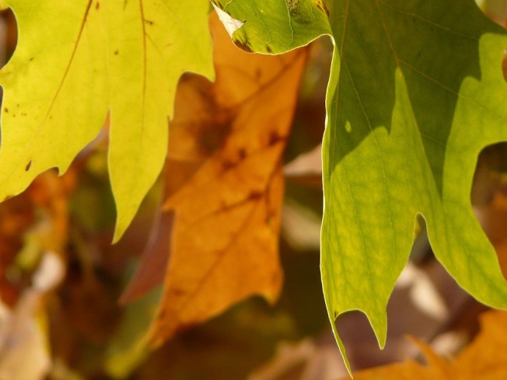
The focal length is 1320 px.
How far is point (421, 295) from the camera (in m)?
0.702
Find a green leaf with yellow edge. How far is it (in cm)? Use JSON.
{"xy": [378, 69], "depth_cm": 36.8}
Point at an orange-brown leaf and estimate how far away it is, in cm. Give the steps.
Position in the image: (225, 184)
Opposite edges: (199, 322), (250, 56)
Apparent size = √((250 − 199)² + (322 − 56)²) = 271 px
Physical size ≈ 10.7 cm
Distance = focal length × physical size ÷ apparent size = 1320 × 10.7 ÷ 271 = 52.1 cm
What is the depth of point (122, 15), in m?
0.396
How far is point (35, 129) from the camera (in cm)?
37.7
